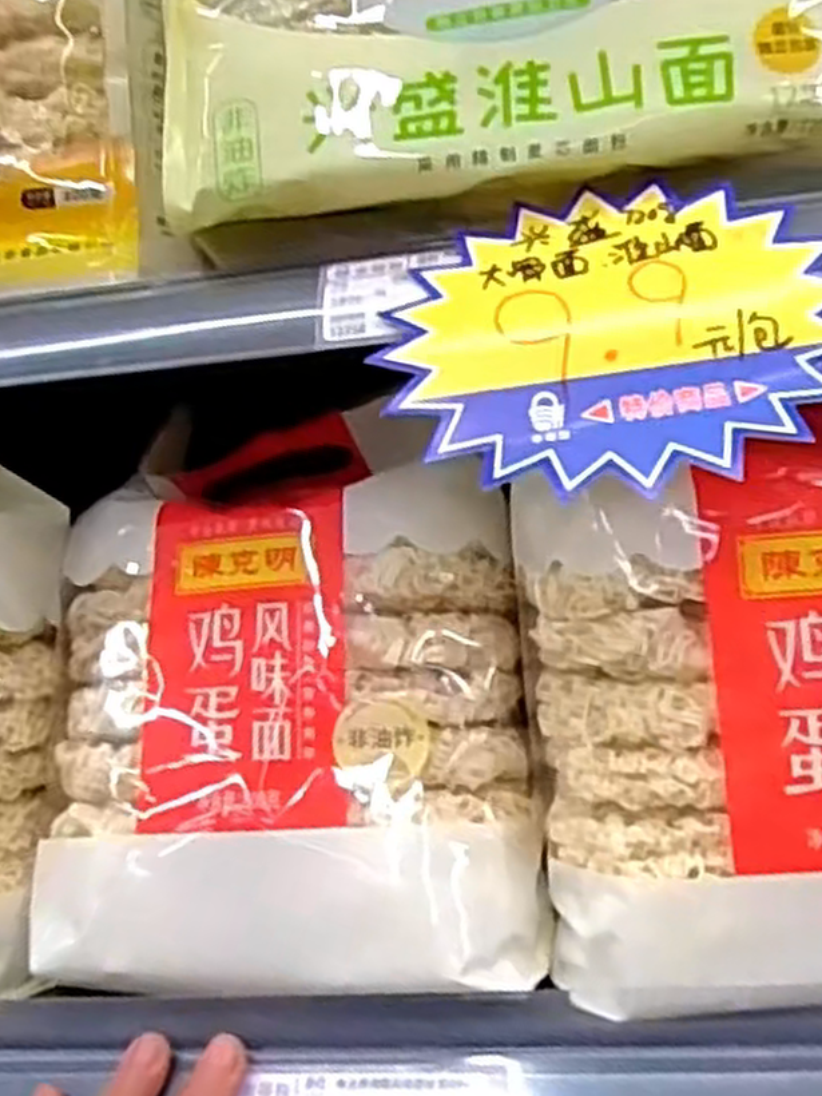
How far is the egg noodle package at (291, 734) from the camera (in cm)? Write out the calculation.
Edge pixels: (328, 414), (328, 995)
Actual size ≈ 22.4 cm
Size in the image = 995 - 414 = 581 px
Focal length ≈ 1050 px
Distance = focal length · actual size / size in the image = 1050 · 22.4 / 581 = 40.5 cm
